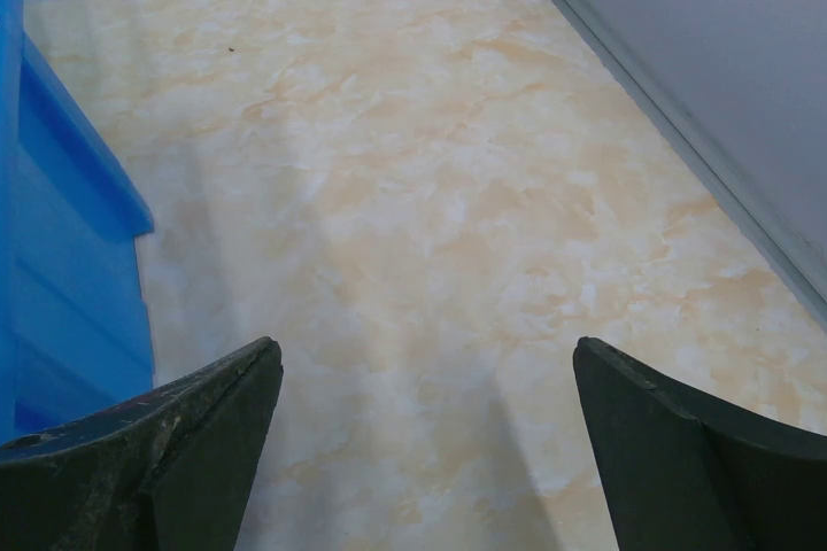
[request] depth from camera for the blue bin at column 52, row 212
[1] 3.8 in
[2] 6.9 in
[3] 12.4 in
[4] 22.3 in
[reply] 2
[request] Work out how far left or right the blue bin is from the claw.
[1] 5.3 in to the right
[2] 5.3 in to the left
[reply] 2
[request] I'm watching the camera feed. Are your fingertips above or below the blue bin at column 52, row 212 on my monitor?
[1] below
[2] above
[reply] 1
